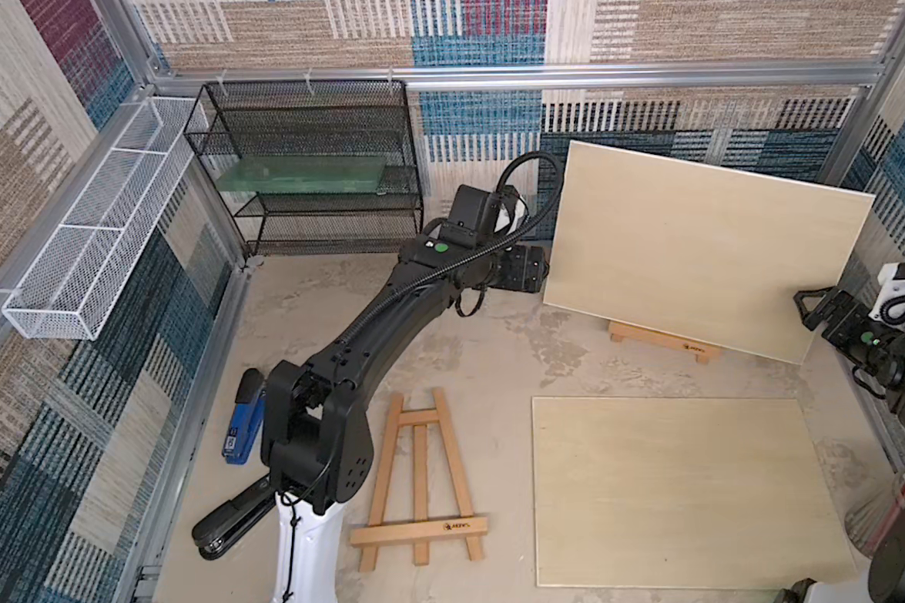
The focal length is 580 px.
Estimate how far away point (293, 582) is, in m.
0.608
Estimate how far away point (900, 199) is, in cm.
95.9
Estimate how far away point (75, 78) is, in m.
0.800
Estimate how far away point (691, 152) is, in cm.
111.2
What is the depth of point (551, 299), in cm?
106.0
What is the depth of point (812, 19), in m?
0.911
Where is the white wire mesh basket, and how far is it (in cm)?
(75, 273), 73.2 cm
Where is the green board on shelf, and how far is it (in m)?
(252, 172), 1.003 m
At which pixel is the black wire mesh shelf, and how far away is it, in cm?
(293, 162), 108.4 cm
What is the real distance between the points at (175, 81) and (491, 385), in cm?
71.7
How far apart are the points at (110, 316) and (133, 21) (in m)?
0.481
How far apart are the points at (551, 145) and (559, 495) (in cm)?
62.4
